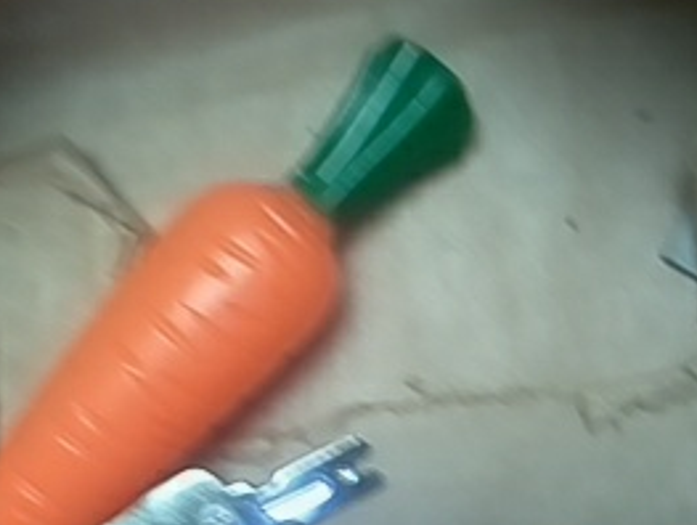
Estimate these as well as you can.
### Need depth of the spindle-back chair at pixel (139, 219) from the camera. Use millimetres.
Not in the image.

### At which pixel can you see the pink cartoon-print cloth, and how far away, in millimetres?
Can't see any pink cartoon-print cloth.

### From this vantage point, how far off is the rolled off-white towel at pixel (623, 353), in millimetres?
Rolled off-white towel not visible.

### Distance of the carrot at pixel (186, 359) relative to pixel (671, 483), in millimetres?
Approx. 83 mm.

